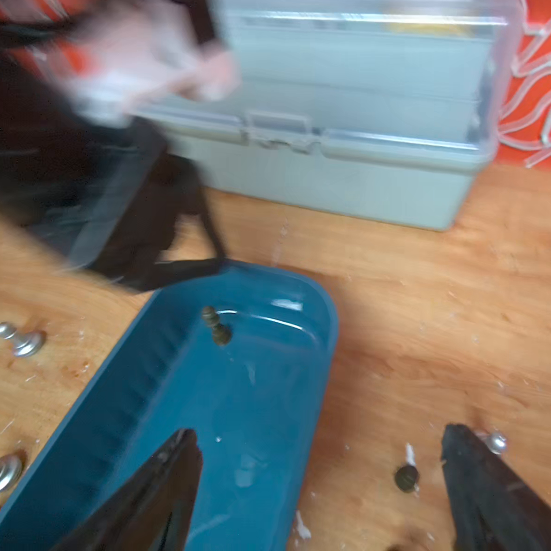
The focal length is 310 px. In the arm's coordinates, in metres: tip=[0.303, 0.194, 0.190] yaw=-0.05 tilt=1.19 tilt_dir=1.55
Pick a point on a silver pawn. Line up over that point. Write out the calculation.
Silver pawn: pixel (28, 342)
Spot straight below the gripper: (336, 513)
Error right in the image ≈ -0.311 m
Error up in the image ≈ 0.128 m
Image right, in the arm's axes = (cos(yaw), sin(yaw)) = (cos(-0.05), sin(-0.05)) = (0.999, -0.050)
Image up, in the arm's axes = (-sin(yaw), cos(yaw)) = (0.050, 0.999)
Move = error right * image right + error up * image up = -0.311 * (0.999, -0.050) + 0.128 * (0.050, 0.999) = (-0.304, 0.143) m
Goal = tip + move = (0.303, 0.194) + (-0.304, 0.143) = (-0.001, 0.337) m
Length of the move = sqrt((-0.304)^2 + 0.143^2) = 0.336 m
Lined up already (within 0.02 m)? 0.336 >= 0.02, so no
